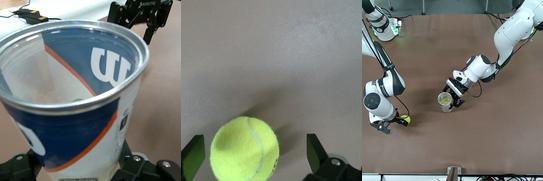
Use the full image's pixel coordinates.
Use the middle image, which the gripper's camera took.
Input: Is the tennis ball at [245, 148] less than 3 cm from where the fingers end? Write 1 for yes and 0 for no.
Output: 1
